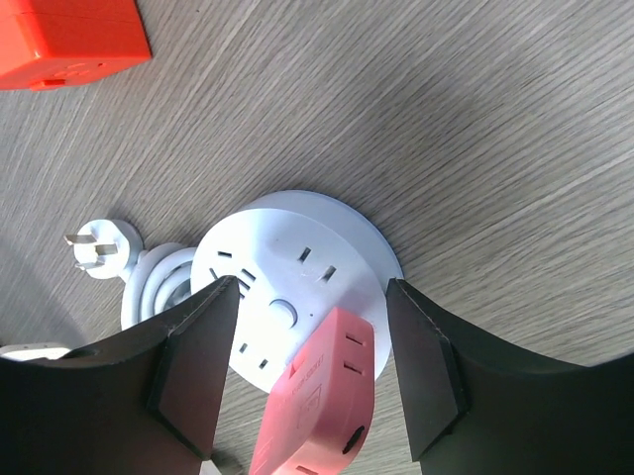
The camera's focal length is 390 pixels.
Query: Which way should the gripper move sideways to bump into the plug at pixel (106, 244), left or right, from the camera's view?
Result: left
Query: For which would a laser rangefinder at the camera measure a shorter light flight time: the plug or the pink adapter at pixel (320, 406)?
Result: the pink adapter
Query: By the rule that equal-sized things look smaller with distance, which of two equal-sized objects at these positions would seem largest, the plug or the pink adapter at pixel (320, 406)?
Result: the pink adapter
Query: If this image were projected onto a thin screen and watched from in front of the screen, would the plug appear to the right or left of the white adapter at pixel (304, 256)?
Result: left
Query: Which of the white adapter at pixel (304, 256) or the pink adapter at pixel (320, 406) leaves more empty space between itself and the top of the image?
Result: the pink adapter
